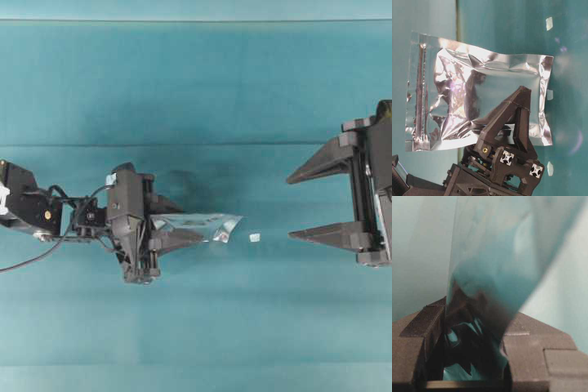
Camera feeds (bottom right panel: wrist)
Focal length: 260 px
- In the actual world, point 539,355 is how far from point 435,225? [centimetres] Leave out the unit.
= 15.3
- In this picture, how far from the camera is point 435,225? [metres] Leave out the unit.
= 0.211
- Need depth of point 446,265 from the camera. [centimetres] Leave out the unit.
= 19.5
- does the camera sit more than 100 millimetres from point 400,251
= Yep
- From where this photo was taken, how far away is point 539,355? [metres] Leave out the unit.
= 0.096
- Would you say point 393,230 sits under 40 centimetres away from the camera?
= Yep
